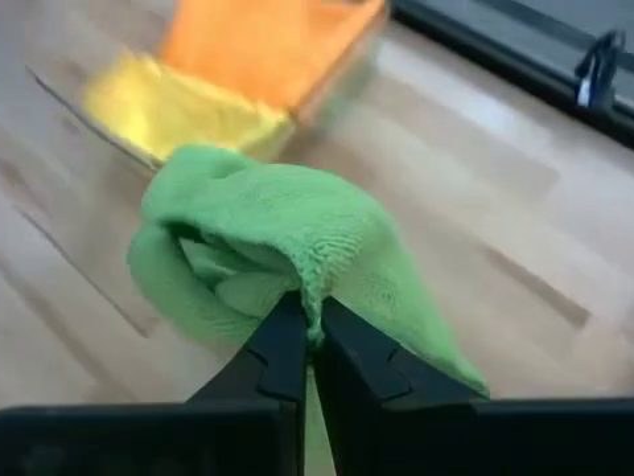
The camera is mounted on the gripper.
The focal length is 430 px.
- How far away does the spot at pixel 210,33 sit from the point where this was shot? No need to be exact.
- 35 centimeters
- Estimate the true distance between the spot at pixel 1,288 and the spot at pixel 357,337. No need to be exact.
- 35 centimeters
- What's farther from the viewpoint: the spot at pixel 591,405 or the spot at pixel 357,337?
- the spot at pixel 357,337
